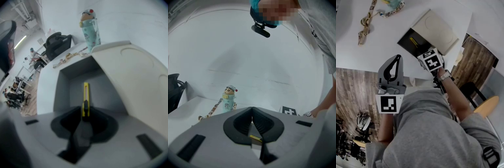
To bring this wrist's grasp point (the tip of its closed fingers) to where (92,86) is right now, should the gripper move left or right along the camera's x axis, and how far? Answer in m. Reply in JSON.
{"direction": "right", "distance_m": 0.030}

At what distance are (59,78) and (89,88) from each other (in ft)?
0.285

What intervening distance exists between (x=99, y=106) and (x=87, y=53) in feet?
0.843

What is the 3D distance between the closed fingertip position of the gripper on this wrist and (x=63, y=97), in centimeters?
4.9

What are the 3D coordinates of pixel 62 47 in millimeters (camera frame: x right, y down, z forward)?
(-286, -480, 526)

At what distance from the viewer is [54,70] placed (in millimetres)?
290

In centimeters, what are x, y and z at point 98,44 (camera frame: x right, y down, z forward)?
(7.1, -19.1, 19.5)

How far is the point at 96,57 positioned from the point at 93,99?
95 mm

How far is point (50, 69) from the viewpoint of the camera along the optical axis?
335mm

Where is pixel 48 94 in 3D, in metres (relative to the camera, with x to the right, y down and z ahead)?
(-0.156, 0.048, 0.190)

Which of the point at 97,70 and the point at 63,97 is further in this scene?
the point at 97,70

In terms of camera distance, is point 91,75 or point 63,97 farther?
point 91,75

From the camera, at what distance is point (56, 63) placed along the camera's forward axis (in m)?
0.350

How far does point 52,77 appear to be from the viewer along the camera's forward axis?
25.4 centimetres

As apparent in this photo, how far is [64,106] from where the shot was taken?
0.353 ft

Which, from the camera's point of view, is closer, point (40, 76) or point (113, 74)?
point (113, 74)

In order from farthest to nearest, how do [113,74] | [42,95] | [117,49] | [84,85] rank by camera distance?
1. [42,95]
2. [84,85]
3. [117,49]
4. [113,74]

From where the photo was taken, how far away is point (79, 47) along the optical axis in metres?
0.394

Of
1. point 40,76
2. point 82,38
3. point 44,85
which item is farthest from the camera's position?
point 82,38

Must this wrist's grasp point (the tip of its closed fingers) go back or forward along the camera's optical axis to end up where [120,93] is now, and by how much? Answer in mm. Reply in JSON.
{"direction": "back", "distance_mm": 61}

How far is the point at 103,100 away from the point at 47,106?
0.199 metres

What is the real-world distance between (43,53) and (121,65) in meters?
3.153

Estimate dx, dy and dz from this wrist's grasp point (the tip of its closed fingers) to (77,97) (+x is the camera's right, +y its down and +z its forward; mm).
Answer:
(-12, -10, 25)

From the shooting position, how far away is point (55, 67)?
0.306 meters

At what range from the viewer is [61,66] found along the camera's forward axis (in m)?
0.289

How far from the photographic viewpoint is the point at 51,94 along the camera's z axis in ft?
0.610

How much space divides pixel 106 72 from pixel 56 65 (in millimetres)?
351
